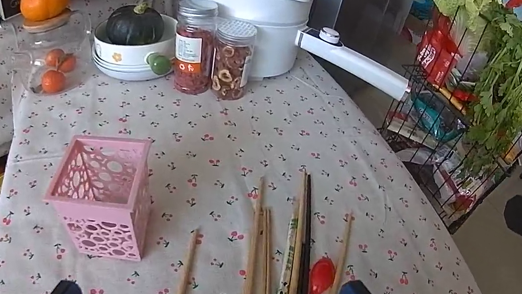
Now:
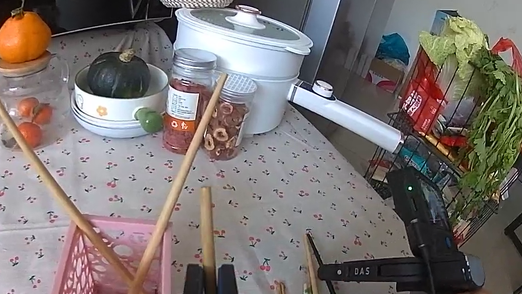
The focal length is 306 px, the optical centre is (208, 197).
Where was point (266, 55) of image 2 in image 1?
[269, 3]
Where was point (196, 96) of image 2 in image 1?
[199, 41]
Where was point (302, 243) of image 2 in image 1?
[294, 177]
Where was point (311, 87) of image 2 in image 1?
[317, 34]
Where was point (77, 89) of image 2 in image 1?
[96, 39]
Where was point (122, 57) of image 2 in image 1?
[136, 10]
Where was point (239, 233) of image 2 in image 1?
[233, 163]
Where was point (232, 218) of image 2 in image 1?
[228, 150]
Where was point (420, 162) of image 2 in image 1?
[433, 115]
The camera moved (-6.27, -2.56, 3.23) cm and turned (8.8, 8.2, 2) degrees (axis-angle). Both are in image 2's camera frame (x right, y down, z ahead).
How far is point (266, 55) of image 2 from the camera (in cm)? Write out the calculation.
In image 1: (269, 3)
Lens distortion: too large to triangulate
Estimated depth ≈ 39.6 cm
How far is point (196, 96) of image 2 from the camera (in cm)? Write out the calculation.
In image 1: (199, 41)
Lens distortion: too large to triangulate
Estimated depth ≈ 38.8 cm
